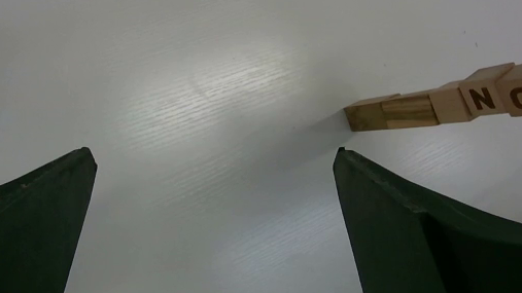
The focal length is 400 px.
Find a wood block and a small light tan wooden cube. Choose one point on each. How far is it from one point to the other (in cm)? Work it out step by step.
Wood block: pixel (479, 90), depth ~ 30.6 cm
Small light tan wooden cube: pixel (447, 99), depth ~ 33.3 cm
Offset across the image ~ 1.1 cm
Depth offset = 33.3 - 30.6 = 2.7 cm
Distance = sqrt(offset across the image**2 + depth offset**2) = sqrt(1.1**2 + 2.7**2) = 2.9 cm
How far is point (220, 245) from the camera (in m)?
0.39
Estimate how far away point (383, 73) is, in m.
0.48
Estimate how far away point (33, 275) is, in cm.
10.5
